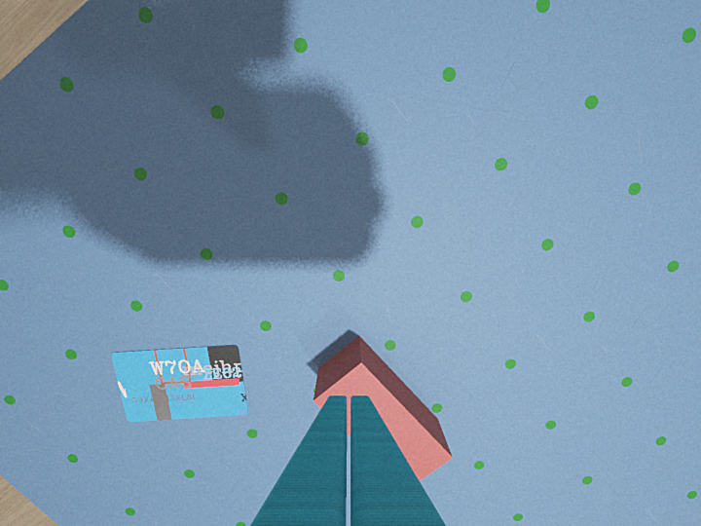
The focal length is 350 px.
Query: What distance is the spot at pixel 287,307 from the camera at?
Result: 22.8 cm or so.
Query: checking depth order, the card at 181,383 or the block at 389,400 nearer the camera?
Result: The block is the nearer one.
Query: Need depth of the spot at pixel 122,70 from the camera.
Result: Its depth is about 19.4 cm.
